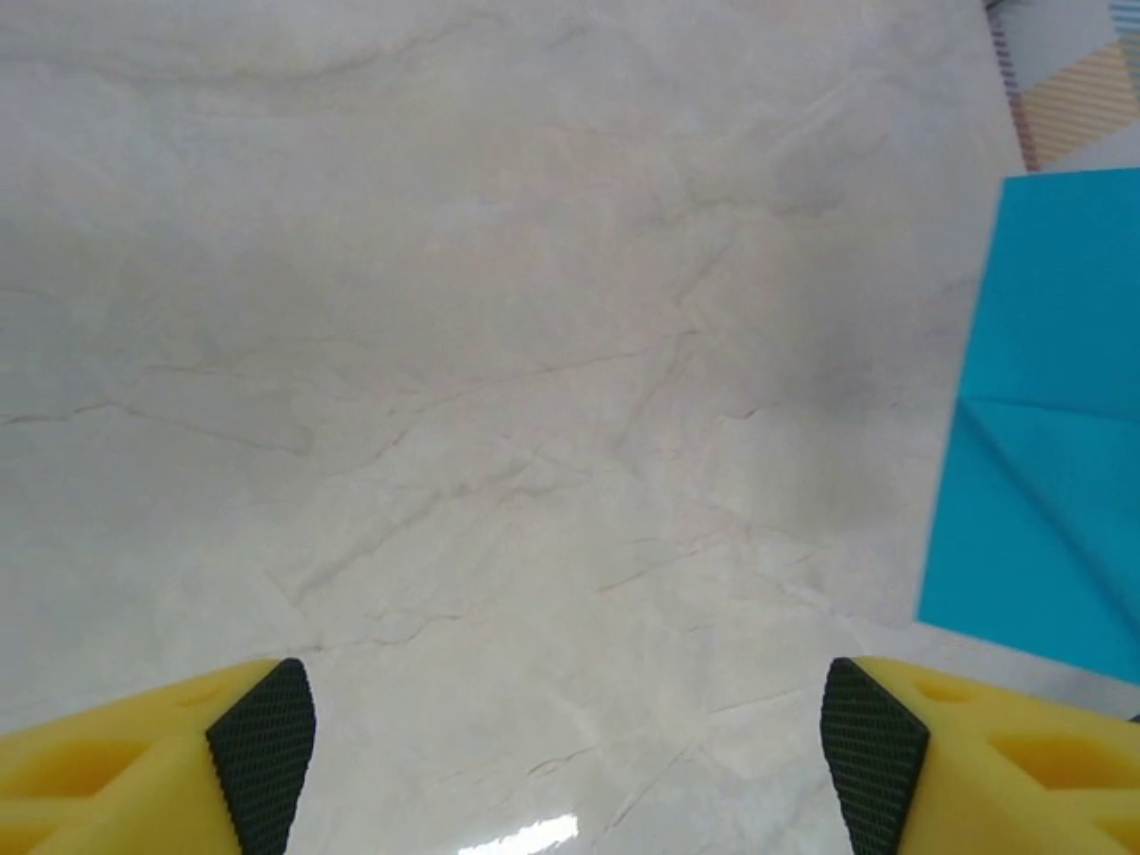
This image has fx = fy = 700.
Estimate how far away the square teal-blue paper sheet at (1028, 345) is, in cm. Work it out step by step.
Physical span ≈ 19.3 cm
Edge pixels: (1028, 177), (1028, 651)
Apparent span = 651 − 177 = 474 px
Depth = focal length × physical span ÷ apparent span = 700 × 19.3 ÷ 474 = 28.5 cm
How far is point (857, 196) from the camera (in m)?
0.49
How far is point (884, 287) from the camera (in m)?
0.48
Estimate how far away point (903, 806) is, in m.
0.07
